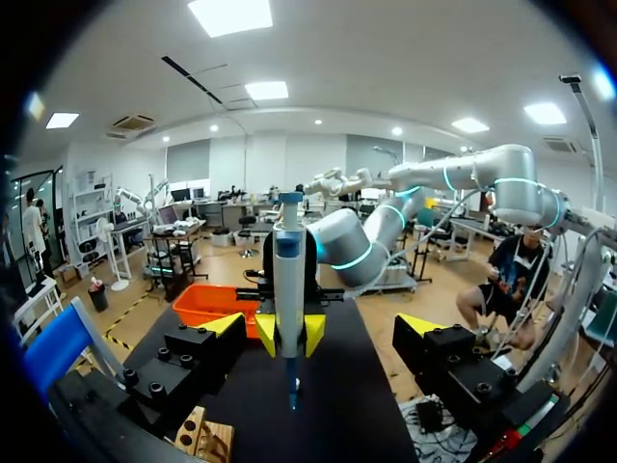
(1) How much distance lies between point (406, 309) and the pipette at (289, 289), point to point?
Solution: Approx. 2.08 metres.
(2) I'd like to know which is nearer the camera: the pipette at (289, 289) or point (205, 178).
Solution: The pipette at (289, 289).
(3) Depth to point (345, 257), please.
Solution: Approx. 0.40 metres.
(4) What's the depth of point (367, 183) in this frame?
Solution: Approx. 1.60 metres.
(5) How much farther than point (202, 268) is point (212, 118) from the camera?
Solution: Approx. 0.41 metres.
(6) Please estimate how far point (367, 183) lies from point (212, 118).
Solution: Approx. 3.42 metres.
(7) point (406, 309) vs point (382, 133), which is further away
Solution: Point (382, 133).
